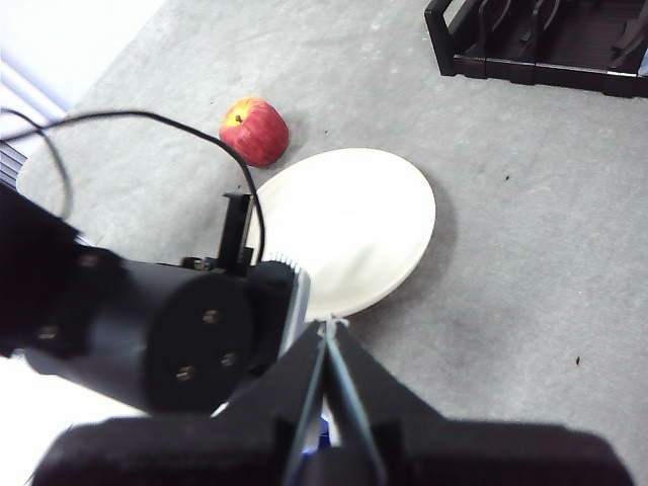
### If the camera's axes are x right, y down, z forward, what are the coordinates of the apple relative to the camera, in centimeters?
(-8.5, -12.2, 49.4)

